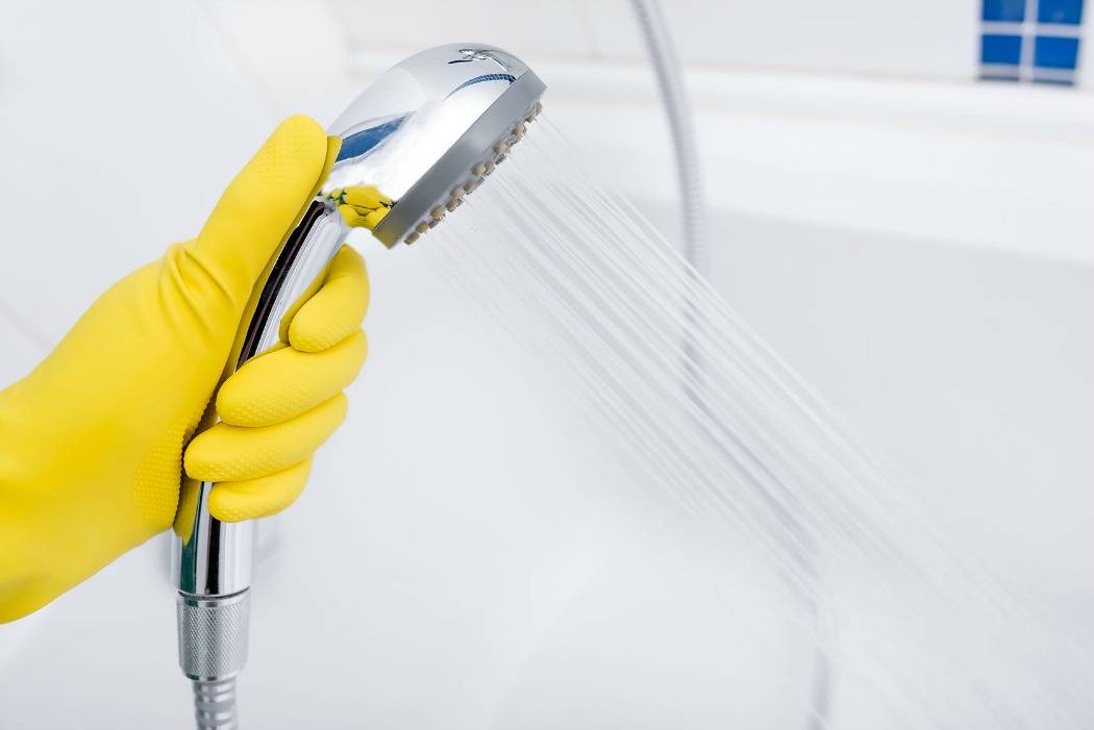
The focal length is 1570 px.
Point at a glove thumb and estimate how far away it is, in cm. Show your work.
Position in the image: (262, 206)
Edges: (214, 285), (316, 124)
Apparent size = √((316 - 214)² + (285 - 124)²) = 191 px
Real size ≈ 6.5 cm
Depth = focal length · real size / apparent size = 1570 · 6.5 / 191 = 53.4 cm
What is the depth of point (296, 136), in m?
0.526
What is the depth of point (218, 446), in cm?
54.8
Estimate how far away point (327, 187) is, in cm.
51.9
